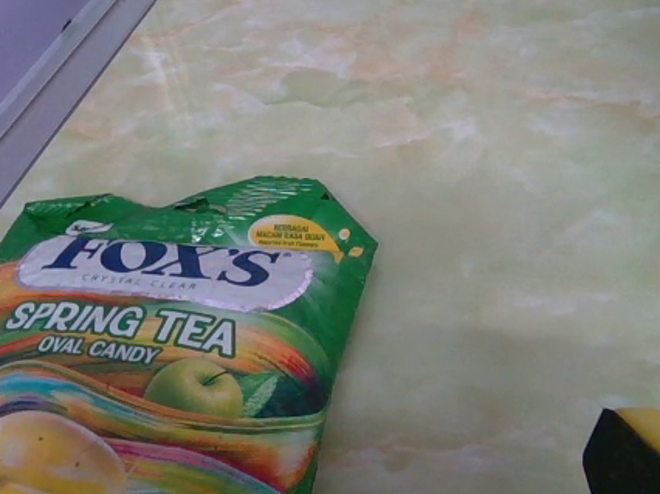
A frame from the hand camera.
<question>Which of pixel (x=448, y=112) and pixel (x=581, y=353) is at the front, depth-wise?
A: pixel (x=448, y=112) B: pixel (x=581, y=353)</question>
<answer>B</answer>
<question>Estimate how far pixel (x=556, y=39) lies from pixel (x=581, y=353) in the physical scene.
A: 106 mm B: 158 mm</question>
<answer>B</answer>
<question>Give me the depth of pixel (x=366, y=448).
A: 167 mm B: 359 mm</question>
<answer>A</answer>
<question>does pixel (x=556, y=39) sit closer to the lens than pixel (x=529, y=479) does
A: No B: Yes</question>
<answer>A</answer>
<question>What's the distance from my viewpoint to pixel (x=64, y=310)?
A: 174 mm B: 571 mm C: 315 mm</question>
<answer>A</answer>
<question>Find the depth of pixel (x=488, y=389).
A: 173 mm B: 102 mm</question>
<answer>A</answer>
